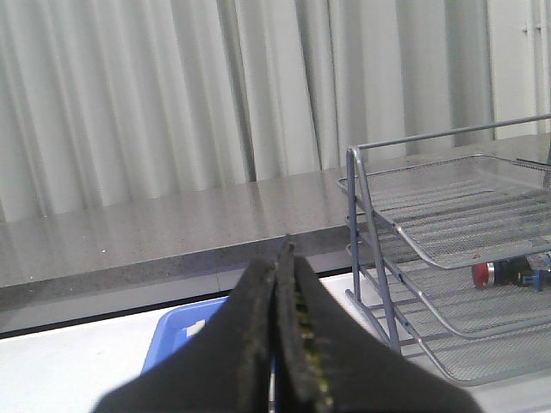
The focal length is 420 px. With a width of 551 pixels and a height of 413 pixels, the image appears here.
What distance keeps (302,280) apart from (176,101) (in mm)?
1292

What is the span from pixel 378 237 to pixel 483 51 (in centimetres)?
113.3

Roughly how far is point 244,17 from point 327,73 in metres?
0.30

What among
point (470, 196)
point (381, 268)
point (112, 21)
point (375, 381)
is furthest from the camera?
point (112, 21)

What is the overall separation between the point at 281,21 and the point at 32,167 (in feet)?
2.90

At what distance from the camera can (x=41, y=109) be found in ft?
4.16

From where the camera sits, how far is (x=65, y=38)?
48.35 inches

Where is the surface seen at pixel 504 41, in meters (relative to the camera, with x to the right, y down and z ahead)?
(0.736, -0.469, 1.371)

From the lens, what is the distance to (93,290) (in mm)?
759

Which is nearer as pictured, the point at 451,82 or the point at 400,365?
the point at 400,365

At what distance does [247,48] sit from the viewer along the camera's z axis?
130.2 centimetres

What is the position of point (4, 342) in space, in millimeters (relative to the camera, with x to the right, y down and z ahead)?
(-470, 269, 735)

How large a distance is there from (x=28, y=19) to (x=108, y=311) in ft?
3.03

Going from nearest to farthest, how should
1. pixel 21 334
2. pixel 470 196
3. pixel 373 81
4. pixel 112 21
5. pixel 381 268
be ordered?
pixel 381 268 < pixel 470 196 < pixel 21 334 < pixel 112 21 < pixel 373 81

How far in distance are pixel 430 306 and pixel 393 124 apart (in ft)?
3.52

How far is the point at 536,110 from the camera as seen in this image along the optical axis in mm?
1405

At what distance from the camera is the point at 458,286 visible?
0.64 metres

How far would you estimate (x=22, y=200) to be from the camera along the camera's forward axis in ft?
4.33

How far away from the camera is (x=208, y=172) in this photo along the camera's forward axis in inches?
53.92

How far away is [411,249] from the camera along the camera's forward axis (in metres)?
0.41

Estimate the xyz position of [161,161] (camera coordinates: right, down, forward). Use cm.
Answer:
(-36.4, -8.3, 134.1)

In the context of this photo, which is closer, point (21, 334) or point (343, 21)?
point (21, 334)

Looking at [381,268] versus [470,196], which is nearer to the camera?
[381,268]
